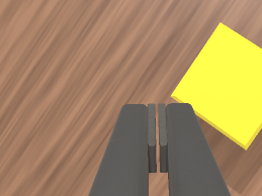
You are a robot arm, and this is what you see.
In this picture, how far from the camera is the cube located at (235, 85) in m?
Answer:
0.145 m
Let me know the depth of the surface at (48, 185). In m, please.
Answer:
0.205 m
Calculate the distance from the cube located at (235, 85) to the surface at (48, 185). In m, please.
Answer:
0.110 m
i need the depth for the surface at (170, 43)
In m, please.
Answer:
0.184 m
What's the distance between the surface at (202, 17) and the surface at (8, 82) in m?
Answer:
0.104 m
Straight-line distance, the surface at (166, 47) to the surface at (80, 101) in m?
Answer:
0.050 m
distance camera the surface at (80, 101)
In m, please.
Answer:
0.198 m
